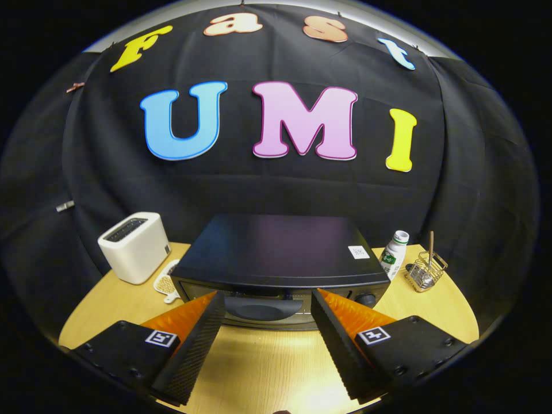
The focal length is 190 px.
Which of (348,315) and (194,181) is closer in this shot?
(348,315)

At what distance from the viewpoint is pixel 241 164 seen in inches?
26.16

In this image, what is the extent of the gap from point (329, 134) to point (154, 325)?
0.746 metres

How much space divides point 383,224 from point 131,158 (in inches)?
47.30

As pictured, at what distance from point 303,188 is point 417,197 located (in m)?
0.631

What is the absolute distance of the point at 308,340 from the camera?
26.9cm

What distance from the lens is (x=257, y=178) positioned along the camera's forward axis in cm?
69.1

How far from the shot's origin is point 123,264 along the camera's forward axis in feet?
1.062

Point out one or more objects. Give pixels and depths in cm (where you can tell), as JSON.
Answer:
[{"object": "small wire basket", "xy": [426, 271]}, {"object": "white bottle", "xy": [394, 253], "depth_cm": 33.9}, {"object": "black toaster oven", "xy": [279, 253], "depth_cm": 28.7}, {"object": "light wooden table", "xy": [265, 368]}, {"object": "white toaster", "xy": [134, 246], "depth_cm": 35.6}]

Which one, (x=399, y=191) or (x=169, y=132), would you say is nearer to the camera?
(x=169, y=132)

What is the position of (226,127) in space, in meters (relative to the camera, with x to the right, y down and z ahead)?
(-0.172, -0.329, 0.603)

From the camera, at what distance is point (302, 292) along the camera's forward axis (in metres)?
0.219

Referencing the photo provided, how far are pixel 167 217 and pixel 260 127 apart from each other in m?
0.565

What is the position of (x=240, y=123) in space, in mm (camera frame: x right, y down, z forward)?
(-125, -344, 604)

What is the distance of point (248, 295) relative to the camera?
8.84 inches

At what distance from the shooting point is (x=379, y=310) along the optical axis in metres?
0.319

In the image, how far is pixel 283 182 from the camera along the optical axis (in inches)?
27.74

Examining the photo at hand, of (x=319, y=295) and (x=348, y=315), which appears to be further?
(x=319, y=295)
